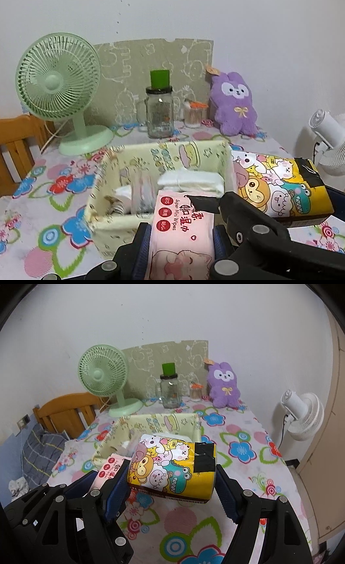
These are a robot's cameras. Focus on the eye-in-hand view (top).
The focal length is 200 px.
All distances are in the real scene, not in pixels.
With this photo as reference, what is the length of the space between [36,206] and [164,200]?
1.083 feet

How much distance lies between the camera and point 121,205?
0.221 meters

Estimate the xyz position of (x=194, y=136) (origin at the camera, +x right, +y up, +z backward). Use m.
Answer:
(0.062, 0.012, -0.567)

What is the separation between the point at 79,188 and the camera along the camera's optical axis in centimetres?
36.7

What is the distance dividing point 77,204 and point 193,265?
301mm

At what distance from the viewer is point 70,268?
0.208 metres

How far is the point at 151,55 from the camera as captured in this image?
59.1 cm

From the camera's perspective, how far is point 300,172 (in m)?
0.120

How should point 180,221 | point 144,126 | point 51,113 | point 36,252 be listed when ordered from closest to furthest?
point 180,221
point 36,252
point 51,113
point 144,126

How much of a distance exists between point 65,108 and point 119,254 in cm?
41.8

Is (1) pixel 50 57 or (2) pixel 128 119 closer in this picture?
(1) pixel 50 57

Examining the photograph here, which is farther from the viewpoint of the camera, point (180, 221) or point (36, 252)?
point (36, 252)

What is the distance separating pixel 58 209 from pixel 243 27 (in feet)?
2.380

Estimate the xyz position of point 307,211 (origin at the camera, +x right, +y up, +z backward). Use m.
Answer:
(0.083, -0.040, -0.098)

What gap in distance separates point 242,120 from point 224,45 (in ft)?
0.863

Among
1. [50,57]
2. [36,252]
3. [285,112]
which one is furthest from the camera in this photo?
[285,112]

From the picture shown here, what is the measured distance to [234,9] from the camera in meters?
0.547

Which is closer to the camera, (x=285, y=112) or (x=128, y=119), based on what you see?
(x=128, y=119)

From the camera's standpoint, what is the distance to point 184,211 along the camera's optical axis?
0.122m

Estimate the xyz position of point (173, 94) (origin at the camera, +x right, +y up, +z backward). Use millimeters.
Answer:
(2, 153, -653)

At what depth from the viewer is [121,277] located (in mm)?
64

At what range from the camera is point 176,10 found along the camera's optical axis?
53.5 centimetres

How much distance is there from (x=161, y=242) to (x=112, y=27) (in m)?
0.621
